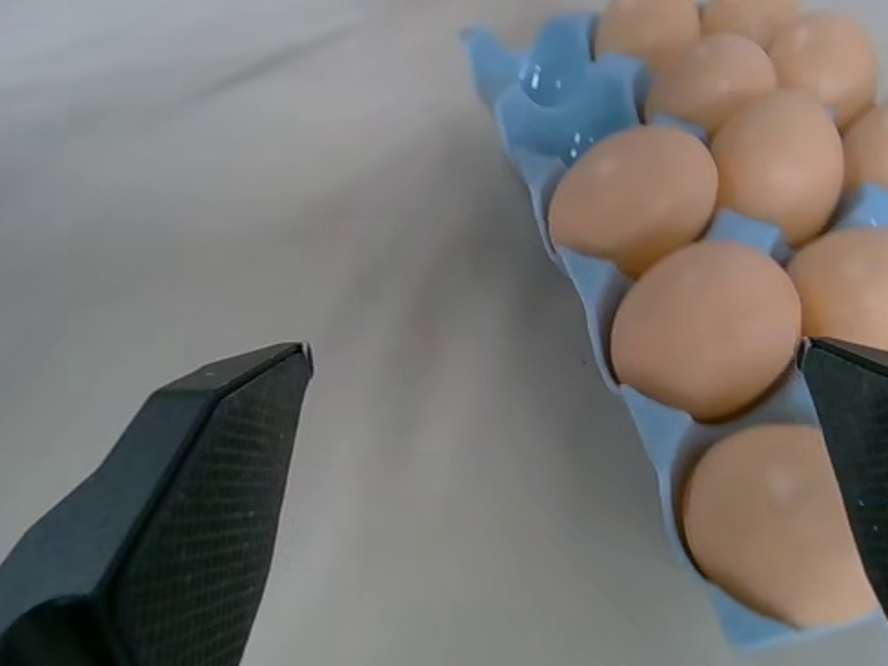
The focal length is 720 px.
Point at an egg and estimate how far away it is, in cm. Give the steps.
Pixel: (705, 333)
Endpoints: (632, 288), (787, 365)
Size in the image = √((787 − 632)² + (365 − 288)²) = 173 px
True size ≈ 4.0 cm
Depth = focal length × true size ÷ size in the image = 720 × 4.0 ÷ 173 = 16.6 cm
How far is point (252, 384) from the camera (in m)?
0.080
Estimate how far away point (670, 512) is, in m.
0.150
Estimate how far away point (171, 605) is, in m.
0.062
